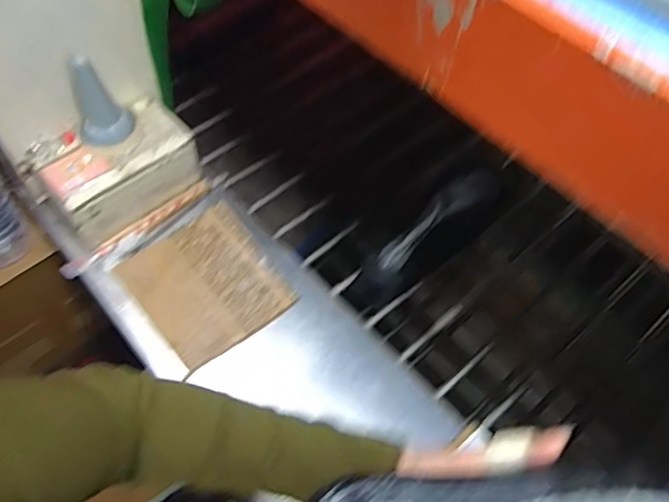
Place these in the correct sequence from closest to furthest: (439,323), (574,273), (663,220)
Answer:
(663,220) → (439,323) → (574,273)

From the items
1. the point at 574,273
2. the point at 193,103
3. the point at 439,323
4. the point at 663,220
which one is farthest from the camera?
the point at 193,103

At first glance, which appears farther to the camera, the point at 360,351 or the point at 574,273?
the point at 574,273

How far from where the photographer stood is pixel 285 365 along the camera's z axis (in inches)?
27.71

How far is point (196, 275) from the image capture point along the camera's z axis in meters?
0.76

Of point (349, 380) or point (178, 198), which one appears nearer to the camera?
point (349, 380)

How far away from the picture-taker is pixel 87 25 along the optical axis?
2.263ft

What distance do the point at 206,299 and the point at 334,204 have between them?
0.32 m

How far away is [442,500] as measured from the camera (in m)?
0.31

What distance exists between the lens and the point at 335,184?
0.95 m

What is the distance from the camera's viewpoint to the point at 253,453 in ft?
1.28

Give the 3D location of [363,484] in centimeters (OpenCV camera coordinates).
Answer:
(1.5, 12.6, 30.8)

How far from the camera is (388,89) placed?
1.03 metres

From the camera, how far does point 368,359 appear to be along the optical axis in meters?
0.72

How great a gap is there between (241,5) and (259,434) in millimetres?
904

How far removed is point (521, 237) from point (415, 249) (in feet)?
1.09

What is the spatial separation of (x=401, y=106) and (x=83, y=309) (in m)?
0.68

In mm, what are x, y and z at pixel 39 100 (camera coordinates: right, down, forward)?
(-395, -202, 733)

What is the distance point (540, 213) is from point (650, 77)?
2.414 ft

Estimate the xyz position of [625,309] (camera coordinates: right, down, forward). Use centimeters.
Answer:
(41.9, 8.4, 85.4)

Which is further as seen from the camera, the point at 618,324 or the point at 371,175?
the point at 371,175

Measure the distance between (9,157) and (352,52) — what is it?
2.069ft

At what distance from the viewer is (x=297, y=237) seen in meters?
0.97
